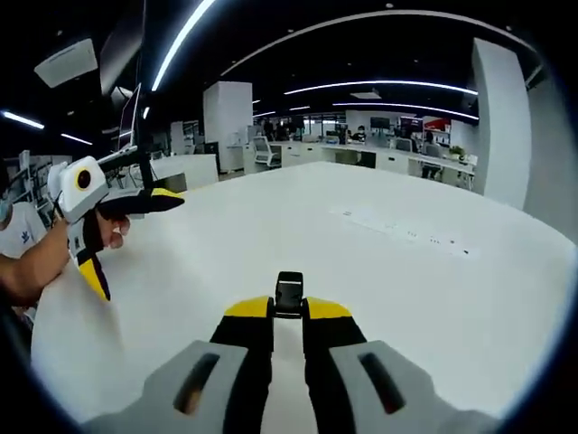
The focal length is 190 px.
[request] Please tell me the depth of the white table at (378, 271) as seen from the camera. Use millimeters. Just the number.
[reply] 193
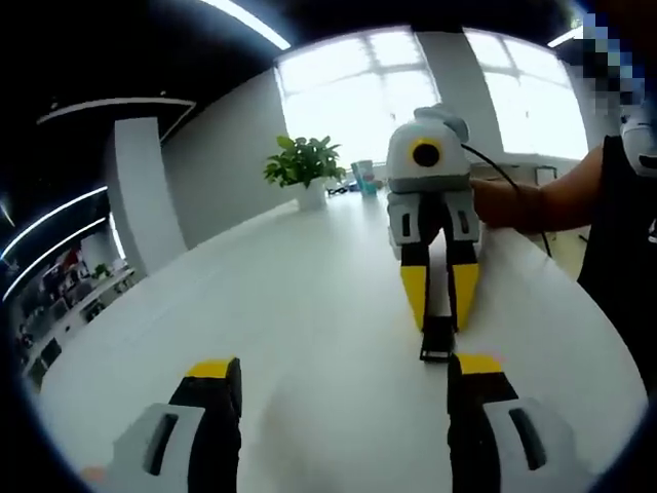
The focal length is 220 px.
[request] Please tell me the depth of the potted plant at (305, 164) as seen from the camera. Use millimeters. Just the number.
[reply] 826
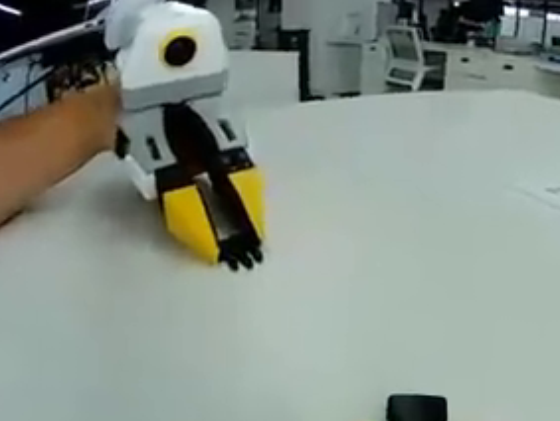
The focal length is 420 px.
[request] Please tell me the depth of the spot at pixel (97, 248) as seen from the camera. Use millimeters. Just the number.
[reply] 273
